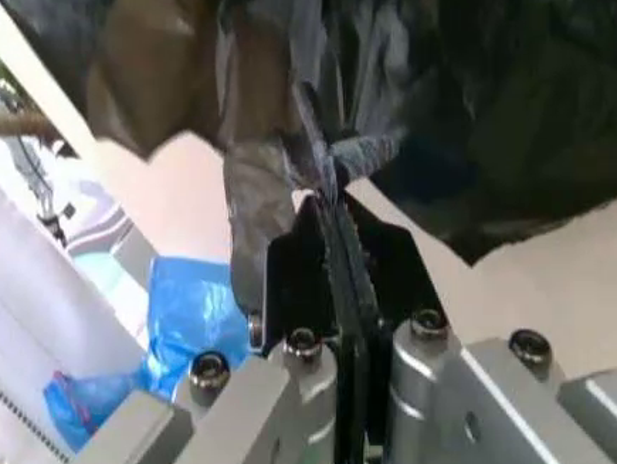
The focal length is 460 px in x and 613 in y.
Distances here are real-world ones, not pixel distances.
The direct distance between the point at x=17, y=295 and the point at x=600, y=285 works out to 113.4 cm.
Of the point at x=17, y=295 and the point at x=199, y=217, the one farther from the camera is the point at x=17, y=295.
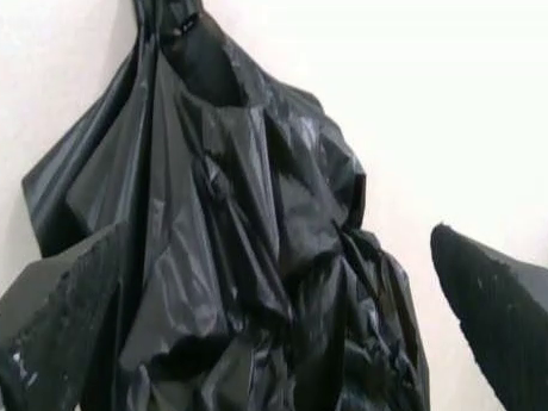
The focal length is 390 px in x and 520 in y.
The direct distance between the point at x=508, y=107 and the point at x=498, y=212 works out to 14.3 cm.
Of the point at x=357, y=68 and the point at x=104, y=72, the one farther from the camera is the point at x=357, y=68.
